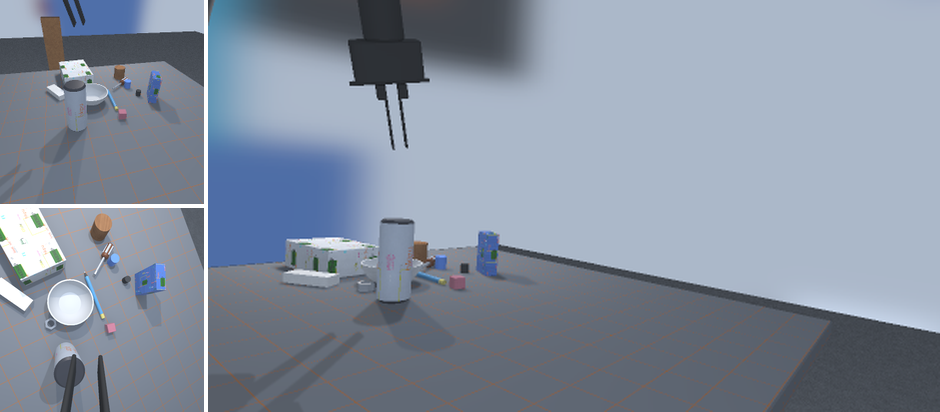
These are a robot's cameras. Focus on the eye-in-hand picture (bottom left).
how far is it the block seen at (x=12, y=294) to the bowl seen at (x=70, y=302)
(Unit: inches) It's about 5 inches.
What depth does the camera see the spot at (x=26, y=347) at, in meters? Roughly 0.33 meters.
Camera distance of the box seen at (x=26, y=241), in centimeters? It's 29 centimeters away.
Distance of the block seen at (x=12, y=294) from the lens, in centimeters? Maybe 31 centimeters.
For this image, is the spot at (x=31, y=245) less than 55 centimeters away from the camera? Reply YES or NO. YES
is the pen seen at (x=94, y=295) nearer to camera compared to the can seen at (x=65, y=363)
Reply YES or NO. NO
